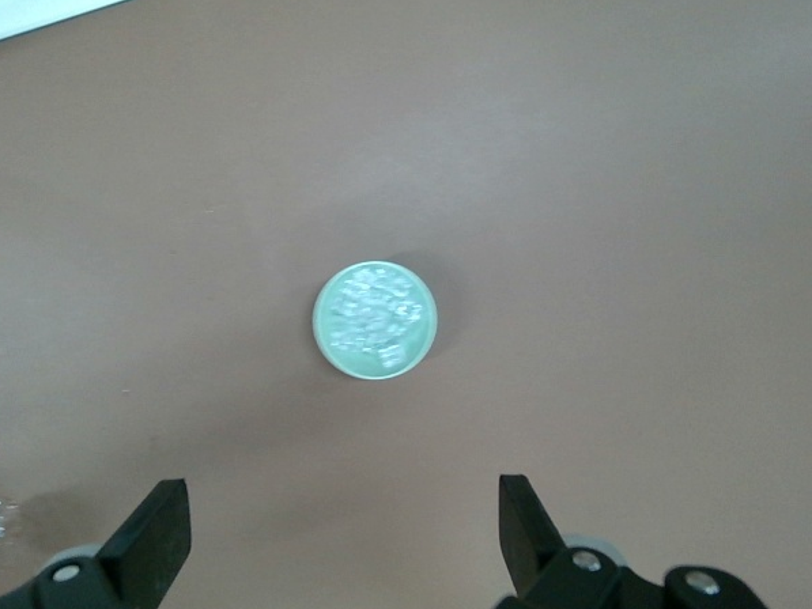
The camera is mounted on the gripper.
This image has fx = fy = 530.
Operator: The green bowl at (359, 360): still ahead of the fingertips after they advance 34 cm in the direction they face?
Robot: Yes
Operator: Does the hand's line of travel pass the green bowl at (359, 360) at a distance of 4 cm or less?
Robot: No
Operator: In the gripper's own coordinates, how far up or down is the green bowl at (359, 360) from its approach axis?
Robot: Down 6.9 cm
